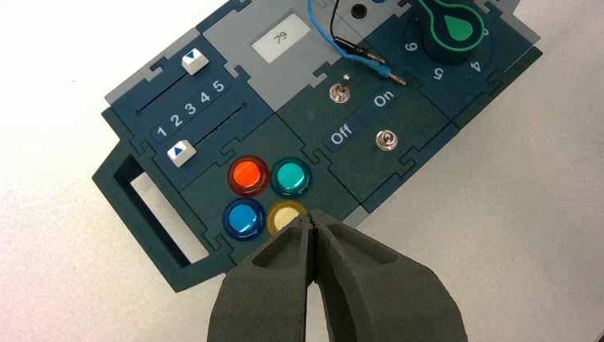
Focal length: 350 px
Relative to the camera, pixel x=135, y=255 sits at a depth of 34.7 cm.
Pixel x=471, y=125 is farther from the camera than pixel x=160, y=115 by 8.9 cm.
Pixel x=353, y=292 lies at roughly 8.2 cm from the camera.
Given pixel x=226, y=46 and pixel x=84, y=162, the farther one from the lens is pixel x=84, y=162.
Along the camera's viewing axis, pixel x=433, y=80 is 29.1 cm out.
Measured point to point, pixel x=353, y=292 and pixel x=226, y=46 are 26.7 cm apart.
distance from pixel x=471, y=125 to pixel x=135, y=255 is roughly 37.1 cm
